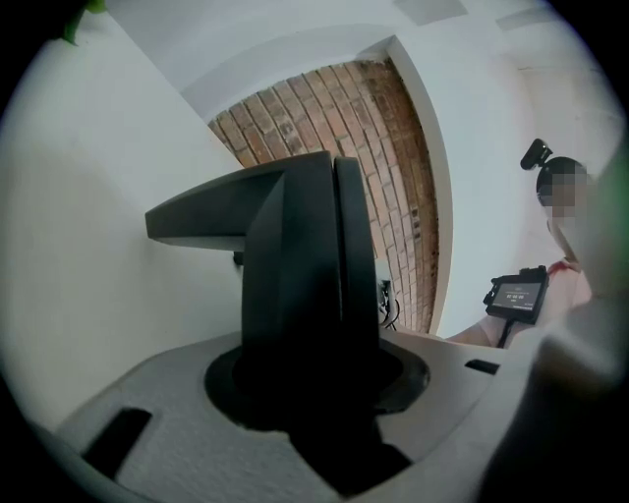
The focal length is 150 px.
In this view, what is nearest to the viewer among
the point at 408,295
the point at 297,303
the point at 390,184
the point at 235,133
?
the point at 297,303

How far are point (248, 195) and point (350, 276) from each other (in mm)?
82

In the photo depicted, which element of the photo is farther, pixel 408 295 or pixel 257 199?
pixel 408 295

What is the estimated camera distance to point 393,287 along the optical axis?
0.833 meters

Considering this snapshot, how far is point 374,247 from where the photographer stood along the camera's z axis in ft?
2.276

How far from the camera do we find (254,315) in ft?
0.250

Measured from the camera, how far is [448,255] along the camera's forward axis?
63.1cm

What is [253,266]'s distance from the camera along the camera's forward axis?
0.082 m

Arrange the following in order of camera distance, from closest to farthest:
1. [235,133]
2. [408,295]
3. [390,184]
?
[235,133] → [390,184] → [408,295]

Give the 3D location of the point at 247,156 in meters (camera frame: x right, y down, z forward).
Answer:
(-0.248, -0.344, 0.471)

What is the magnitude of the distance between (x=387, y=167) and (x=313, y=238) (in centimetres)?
65.2

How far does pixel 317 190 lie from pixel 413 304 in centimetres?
122.2

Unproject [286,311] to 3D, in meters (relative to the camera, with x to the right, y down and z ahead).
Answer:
(-0.015, 0.034, 0.074)

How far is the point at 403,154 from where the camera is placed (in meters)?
0.520

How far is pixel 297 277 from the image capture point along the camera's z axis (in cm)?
7.7

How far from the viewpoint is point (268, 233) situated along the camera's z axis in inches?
3.28

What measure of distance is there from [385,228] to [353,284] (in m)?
0.675

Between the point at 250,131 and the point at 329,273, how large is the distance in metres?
0.618

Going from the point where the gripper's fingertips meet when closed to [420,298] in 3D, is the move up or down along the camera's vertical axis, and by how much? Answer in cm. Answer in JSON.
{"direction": "down", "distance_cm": 31.2}

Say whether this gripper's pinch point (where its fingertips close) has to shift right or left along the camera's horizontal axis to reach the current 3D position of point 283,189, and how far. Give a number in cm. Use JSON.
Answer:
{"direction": "left", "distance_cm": 2.7}

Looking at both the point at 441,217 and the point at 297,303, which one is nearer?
the point at 297,303

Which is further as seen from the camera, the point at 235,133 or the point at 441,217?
the point at 441,217

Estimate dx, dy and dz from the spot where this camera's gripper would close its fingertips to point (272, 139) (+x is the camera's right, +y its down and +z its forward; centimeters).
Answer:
(-15.8, -45.5, 34.6)

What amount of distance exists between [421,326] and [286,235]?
5.420 ft

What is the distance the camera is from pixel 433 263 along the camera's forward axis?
803 millimetres

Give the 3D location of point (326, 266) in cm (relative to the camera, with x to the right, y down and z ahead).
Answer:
(0.7, 0.9, 7.6)

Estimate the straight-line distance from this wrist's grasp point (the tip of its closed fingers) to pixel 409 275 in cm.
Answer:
91.5
